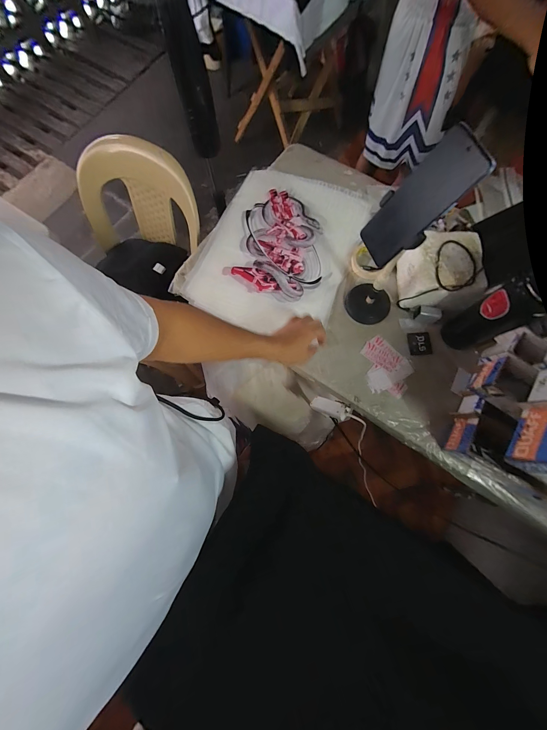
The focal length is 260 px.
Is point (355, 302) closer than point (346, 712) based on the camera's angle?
No

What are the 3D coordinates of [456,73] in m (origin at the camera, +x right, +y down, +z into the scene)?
(0.565, -0.903, 0.814)

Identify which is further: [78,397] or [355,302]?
[355,302]

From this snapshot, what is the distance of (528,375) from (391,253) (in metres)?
0.333

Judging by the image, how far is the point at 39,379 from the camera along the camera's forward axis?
130 millimetres

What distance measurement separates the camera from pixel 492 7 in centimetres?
71.2

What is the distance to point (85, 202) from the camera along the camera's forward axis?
912 mm

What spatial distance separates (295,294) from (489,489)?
1.996 ft

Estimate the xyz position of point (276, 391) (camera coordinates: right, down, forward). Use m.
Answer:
(0.011, 0.094, 0.919)

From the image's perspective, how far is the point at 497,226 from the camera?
102.7cm

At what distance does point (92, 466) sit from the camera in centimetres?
14.5

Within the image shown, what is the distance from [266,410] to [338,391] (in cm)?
37.3

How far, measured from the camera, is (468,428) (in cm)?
52.5

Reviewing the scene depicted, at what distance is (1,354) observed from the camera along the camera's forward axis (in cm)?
11.9

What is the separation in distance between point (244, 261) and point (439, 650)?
85.6 cm

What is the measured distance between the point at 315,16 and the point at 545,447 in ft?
5.511

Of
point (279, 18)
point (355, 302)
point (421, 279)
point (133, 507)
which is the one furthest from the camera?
point (279, 18)

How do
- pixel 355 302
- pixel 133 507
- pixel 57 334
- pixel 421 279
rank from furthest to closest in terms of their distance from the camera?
1. pixel 355 302
2. pixel 421 279
3. pixel 133 507
4. pixel 57 334

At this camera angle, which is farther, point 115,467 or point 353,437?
point 353,437

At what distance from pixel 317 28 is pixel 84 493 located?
179.7 cm

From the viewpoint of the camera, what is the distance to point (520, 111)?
80.7 centimetres

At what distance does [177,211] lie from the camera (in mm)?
1452

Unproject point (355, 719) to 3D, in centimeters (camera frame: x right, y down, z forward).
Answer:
(11.8, 51.1, 37.9)
